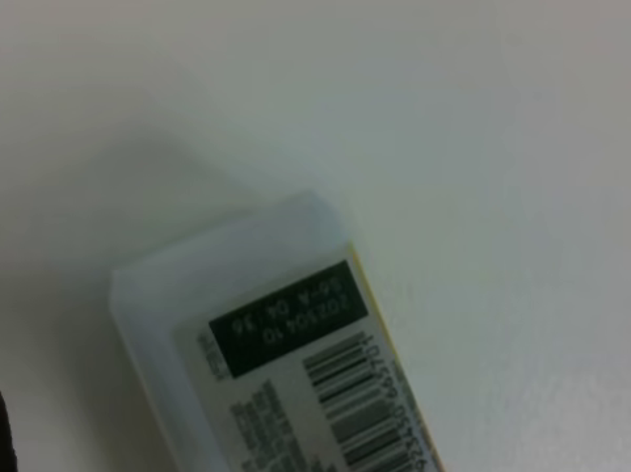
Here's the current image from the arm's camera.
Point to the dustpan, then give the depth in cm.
Not in this picture.

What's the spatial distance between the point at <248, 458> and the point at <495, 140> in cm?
9.3

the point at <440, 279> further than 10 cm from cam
Yes.

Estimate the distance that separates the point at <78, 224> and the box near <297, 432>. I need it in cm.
6.2

